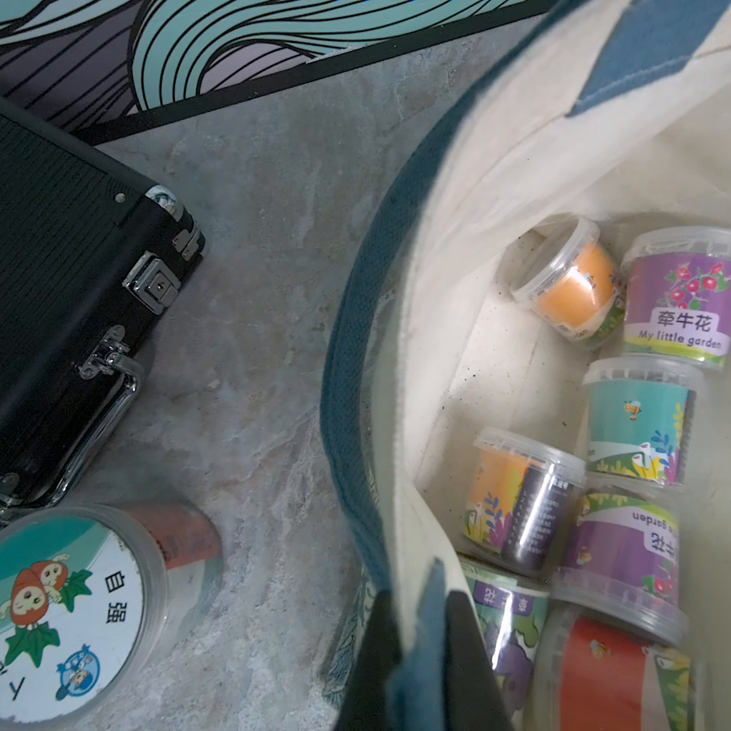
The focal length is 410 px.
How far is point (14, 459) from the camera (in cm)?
22.5
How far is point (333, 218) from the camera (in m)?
0.323
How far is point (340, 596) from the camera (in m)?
0.259
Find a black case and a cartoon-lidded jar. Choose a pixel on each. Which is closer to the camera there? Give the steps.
Black case: pixel (19, 257), depth: about 23.7 cm
Cartoon-lidded jar: pixel (88, 587), depth: about 17.6 cm
Compare the depths: 17.6 < 23.7
Answer: cartoon-lidded jar
